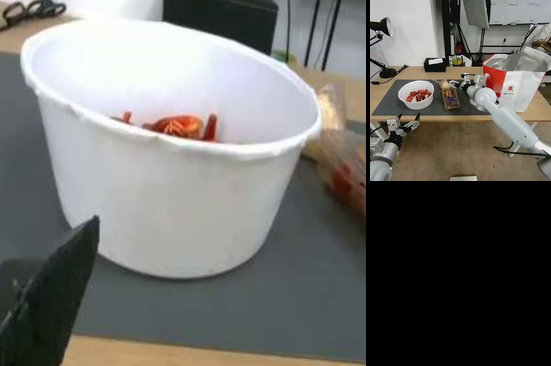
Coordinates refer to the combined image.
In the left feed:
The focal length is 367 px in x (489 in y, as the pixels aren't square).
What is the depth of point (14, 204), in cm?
29.5
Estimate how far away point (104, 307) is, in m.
0.244
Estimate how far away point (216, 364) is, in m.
0.231
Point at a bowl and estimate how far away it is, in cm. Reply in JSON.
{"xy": [167, 152], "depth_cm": 21.0}
